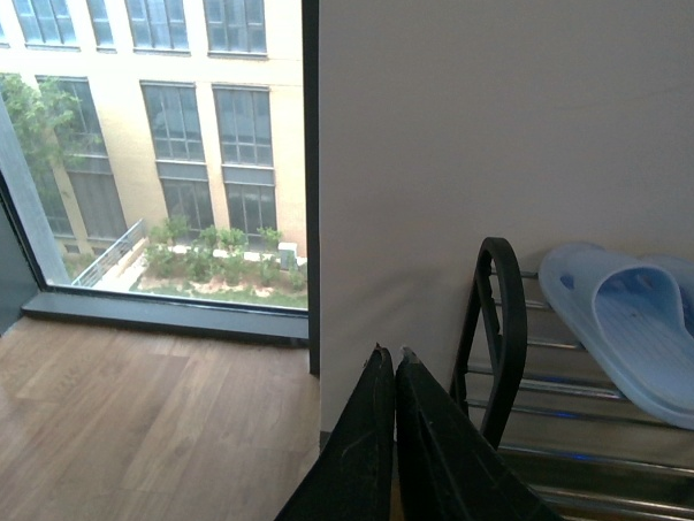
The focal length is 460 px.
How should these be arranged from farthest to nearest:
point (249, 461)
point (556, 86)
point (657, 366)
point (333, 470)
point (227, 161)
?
1. point (227, 161)
2. point (249, 461)
3. point (556, 86)
4. point (657, 366)
5. point (333, 470)

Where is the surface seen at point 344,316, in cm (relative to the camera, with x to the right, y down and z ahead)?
(-0.3, 7.6, 62.3)

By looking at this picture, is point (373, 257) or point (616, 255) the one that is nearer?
point (616, 255)

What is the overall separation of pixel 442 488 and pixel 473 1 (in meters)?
0.455

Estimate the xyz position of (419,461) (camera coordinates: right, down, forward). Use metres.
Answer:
(0.011, 0.032, 0.072)

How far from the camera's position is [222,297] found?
4.014 ft

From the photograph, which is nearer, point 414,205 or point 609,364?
point 609,364

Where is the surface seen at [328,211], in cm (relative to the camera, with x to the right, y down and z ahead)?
(-2.2, -5.9, 54.8)

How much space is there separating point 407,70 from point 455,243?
0.205 meters

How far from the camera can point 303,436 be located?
0.894 m

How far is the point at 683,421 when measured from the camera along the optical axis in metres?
0.323

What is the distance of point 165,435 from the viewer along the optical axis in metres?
0.897

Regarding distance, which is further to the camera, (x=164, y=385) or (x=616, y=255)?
(x=164, y=385)

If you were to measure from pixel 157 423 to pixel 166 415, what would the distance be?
0.079ft

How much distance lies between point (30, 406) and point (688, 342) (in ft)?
3.730

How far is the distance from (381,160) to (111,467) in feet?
2.496

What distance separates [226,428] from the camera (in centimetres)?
90.9

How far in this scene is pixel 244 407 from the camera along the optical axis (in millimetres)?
952

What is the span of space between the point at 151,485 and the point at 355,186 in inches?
26.27

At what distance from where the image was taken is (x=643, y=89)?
44.4cm

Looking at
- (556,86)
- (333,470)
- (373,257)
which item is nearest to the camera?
(333,470)

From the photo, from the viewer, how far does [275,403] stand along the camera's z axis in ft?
3.162

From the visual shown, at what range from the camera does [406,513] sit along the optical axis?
7.7cm
